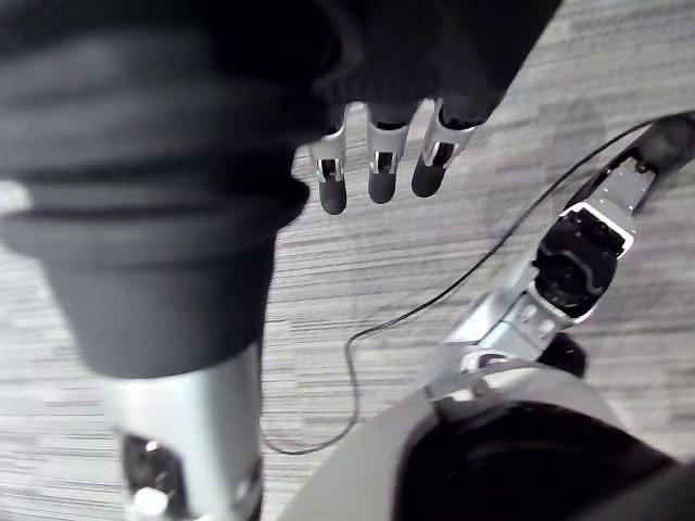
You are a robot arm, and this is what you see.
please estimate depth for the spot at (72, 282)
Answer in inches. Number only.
2.0

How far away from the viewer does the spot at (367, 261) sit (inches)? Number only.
22.6

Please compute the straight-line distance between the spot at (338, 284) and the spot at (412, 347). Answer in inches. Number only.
6.7

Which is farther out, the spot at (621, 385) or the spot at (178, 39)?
spot at (621, 385)

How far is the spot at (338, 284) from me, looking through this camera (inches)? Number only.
23.2

